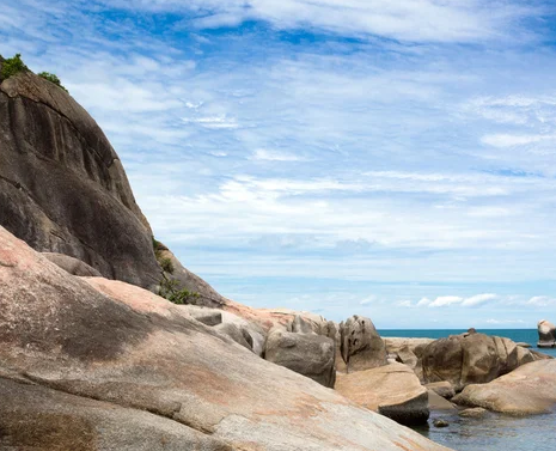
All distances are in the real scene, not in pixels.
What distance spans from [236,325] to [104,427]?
41.1 feet

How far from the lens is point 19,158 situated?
108 ft

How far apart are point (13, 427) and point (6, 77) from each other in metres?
29.6

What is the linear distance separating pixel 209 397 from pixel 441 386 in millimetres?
30667

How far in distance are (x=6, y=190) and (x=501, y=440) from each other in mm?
22228

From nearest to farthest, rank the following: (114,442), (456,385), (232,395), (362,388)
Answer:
(114,442)
(232,395)
(362,388)
(456,385)

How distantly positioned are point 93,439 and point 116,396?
3.04ft

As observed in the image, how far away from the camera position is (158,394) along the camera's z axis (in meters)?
9.70

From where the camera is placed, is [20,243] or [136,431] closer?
[136,431]

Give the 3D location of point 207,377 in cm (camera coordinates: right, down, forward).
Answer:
(-102, 220, 1065)

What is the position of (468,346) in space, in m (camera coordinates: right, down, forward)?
(11.01, 6.99, 42.26)

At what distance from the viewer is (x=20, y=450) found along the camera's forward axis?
823cm

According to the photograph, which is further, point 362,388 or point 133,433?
point 362,388

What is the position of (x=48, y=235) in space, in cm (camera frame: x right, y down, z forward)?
(-997, 41, 3195)

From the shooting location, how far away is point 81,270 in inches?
738

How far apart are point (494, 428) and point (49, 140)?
2370 cm

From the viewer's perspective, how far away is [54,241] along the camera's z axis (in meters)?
32.0

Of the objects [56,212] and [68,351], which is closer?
[68,351]

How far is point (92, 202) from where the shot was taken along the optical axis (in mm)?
35458

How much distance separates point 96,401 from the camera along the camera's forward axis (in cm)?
915

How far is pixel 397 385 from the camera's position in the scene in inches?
1159

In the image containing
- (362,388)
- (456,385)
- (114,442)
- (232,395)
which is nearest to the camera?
(114,442)

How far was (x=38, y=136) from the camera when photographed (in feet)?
113
